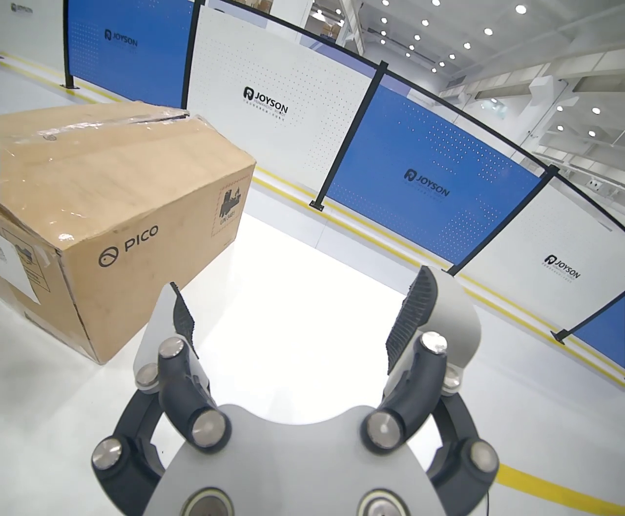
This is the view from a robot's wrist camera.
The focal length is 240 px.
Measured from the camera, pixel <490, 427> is 1.135 metres away.
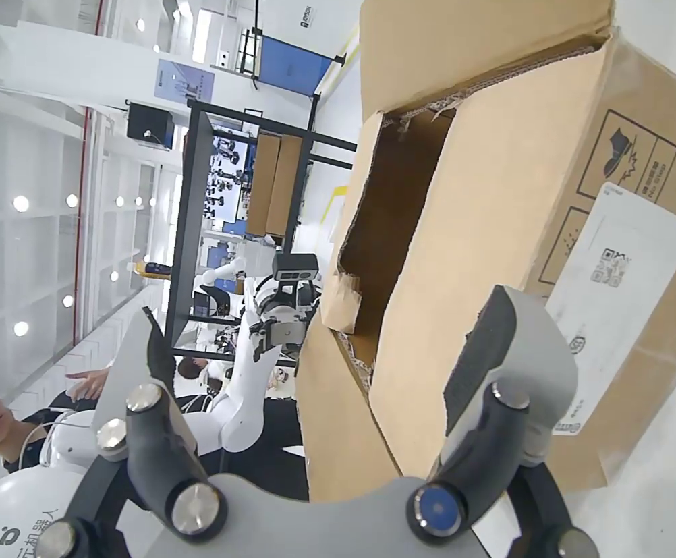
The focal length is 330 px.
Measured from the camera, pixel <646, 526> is 0.208 metres away.
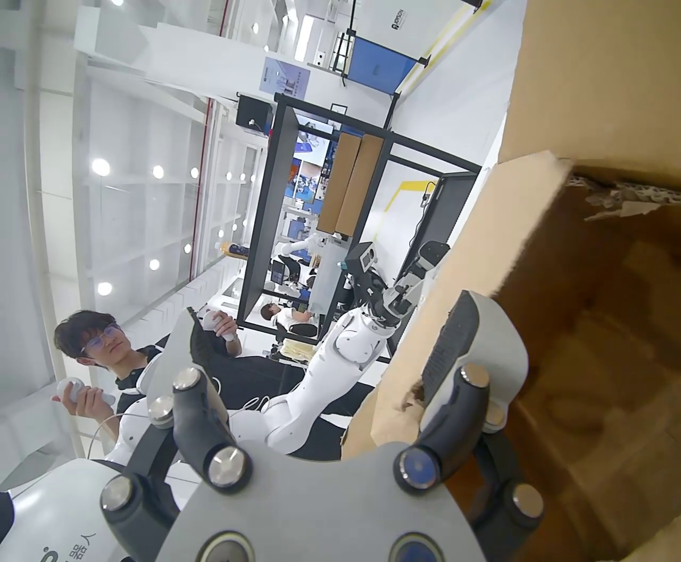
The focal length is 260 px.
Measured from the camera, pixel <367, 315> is 0.474 metres away.
